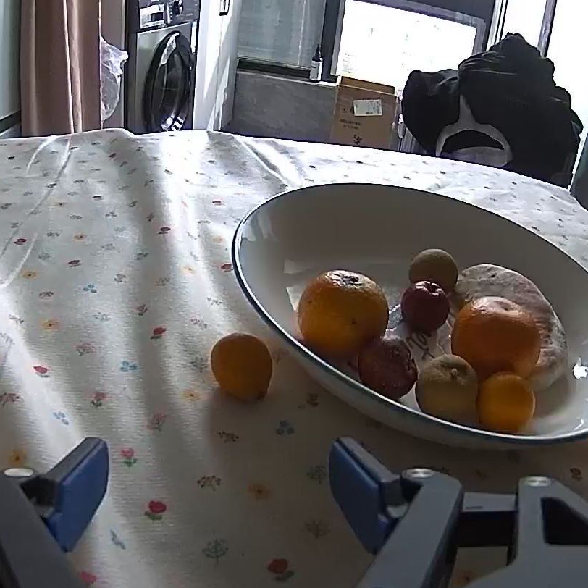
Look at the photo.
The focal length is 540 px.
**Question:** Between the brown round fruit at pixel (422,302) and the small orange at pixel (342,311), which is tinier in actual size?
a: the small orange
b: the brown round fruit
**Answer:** b: the brown round fruit

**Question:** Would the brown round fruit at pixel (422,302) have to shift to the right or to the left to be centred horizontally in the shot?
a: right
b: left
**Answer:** b: left

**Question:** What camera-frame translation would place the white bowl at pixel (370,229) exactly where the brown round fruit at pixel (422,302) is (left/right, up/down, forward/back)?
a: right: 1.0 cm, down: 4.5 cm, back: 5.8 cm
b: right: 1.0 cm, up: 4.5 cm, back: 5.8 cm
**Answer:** a: right: 1.0 cm, down: 4.5 cm, back: 5.8 cm

